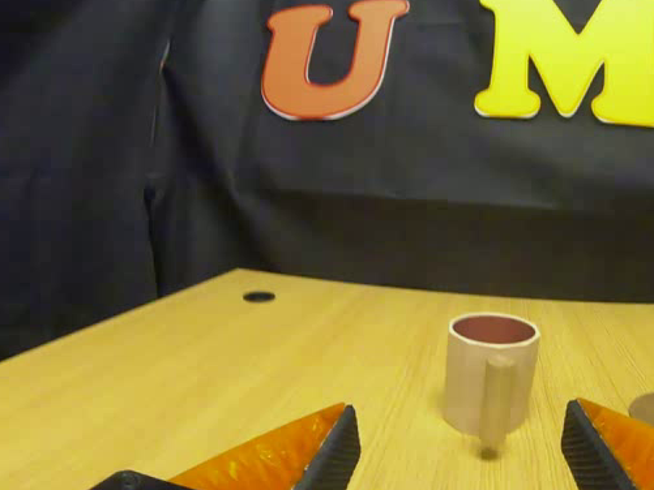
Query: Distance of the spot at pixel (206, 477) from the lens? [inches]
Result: Seen from the camera, the spot at pixel (206, 477) lies at a depth of 4.0 inches.
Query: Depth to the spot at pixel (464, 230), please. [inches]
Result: The distance from the camera to the spot at pixel (464, 230) is 25.1 inches.
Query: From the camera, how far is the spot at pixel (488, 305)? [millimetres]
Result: The distance between the lens and the spot at pixel (488, 305) is 601 millimetres.
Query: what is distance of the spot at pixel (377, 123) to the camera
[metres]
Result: From the lens, the spot at pixel (377, 123) is about 0.676 metres away.
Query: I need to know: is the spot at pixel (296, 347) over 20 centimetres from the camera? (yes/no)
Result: Yes
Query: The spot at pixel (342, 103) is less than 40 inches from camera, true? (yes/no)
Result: Yes
